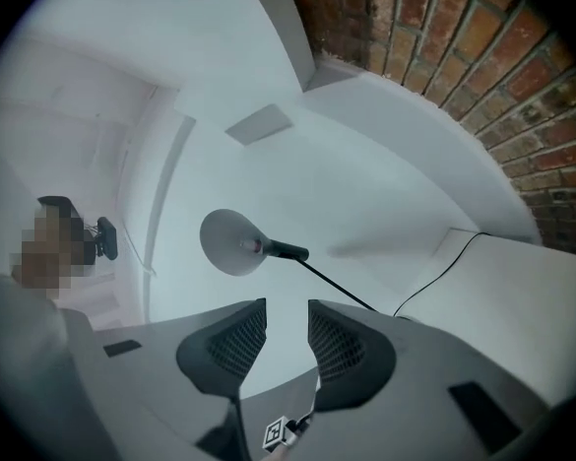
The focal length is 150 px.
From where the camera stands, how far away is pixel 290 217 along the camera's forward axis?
20.73 inches

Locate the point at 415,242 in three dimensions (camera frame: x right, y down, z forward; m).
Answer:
(0.408, 0.042, 0.392)

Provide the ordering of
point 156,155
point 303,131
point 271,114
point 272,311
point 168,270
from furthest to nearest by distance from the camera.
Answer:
1. point 168,270
2. point 156,155
3. point 272,311
4. point 303,131
5. point 271,114

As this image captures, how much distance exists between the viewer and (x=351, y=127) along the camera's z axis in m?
0.298

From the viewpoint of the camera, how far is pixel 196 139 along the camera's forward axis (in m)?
0.646

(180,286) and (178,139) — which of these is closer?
(178,139)

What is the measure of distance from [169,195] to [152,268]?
67.5 cm

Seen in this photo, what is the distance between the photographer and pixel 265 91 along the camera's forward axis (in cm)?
34.9

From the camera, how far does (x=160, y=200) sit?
0.773 meters

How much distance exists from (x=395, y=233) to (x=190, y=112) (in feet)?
3.002

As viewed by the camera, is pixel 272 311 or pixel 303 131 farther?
pixel 272 311

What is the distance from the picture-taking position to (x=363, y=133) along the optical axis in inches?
11.40

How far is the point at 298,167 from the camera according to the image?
1.627 feet

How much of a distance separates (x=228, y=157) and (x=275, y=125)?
0.833 feet

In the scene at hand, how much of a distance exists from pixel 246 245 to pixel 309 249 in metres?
0.257

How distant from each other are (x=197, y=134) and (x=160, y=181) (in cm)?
36.6

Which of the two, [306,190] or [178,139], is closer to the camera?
[306,190]

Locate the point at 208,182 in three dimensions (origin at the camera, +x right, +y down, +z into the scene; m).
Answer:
(-0.383, -0.227, 0.640)

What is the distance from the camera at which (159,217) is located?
81.9cm

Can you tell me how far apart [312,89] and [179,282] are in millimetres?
1175

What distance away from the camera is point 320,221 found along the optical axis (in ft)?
1.617

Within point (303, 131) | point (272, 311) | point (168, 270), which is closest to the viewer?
point (303, 131)

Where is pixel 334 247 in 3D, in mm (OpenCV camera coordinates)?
(156, 59, 488)
